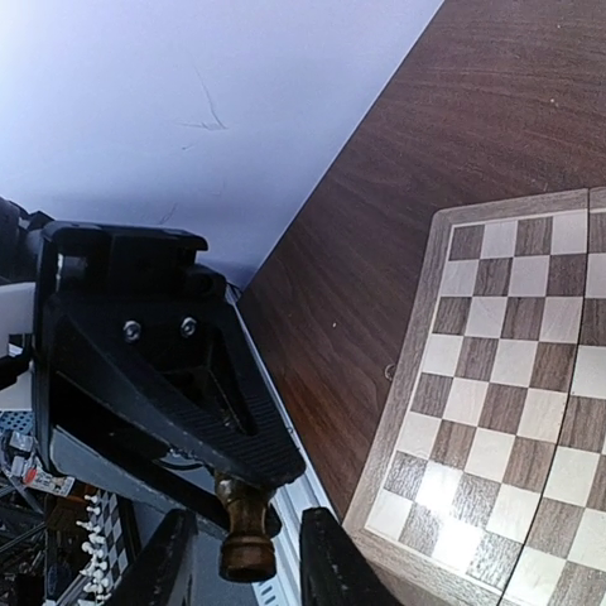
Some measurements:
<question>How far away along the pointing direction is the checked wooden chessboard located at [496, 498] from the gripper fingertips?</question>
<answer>approx. 3.2 in</answer>
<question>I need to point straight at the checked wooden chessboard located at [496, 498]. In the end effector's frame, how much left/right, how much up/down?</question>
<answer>right: 6.0 in and down: 4.2 in</answer>
